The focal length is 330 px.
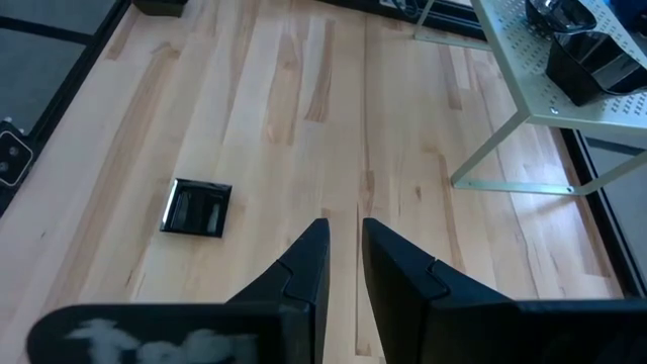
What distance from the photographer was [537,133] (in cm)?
54.0

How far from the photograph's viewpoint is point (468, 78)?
575 mm

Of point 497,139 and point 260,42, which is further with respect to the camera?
point 260,42

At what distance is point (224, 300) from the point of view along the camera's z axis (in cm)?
32.4

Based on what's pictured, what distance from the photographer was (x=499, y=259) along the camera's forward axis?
16.14 inches

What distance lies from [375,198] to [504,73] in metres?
0.203

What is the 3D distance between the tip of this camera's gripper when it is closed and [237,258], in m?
0.265

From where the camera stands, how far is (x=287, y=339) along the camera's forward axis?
36 mm

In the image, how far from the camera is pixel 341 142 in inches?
17.70

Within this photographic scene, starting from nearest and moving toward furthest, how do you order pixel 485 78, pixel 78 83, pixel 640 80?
1. pixel 640 80
2. pixel 78 83
3. pixel 485 78

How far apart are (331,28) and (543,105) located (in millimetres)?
364

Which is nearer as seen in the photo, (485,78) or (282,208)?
(282,208)

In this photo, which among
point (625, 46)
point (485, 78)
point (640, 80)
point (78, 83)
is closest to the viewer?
point (640, 80)

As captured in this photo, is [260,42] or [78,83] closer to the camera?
[78,83]

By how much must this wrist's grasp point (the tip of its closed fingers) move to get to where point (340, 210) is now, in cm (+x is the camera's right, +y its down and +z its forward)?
(1.2, 1.9, 28.9)

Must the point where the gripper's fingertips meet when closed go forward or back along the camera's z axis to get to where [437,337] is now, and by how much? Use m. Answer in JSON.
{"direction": "back", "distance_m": 0.054}

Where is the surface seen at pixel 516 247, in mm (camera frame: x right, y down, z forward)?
(252, 87, 423)

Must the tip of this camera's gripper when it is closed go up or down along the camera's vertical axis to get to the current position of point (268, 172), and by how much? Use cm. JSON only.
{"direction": "up", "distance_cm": 2.8}

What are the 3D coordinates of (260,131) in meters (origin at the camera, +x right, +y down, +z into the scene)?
(-0.081, -0.063, 0.431)

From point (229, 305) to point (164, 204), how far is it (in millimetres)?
361

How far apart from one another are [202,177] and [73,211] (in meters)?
0.131

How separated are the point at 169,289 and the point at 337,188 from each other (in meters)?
0.215

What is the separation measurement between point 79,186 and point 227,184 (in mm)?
154

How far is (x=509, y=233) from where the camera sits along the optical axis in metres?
0.433

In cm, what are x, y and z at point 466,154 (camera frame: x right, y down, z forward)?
(21.5, -3.8, 48.6)

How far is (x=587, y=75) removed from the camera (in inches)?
12.61

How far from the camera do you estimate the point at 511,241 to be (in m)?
0.427
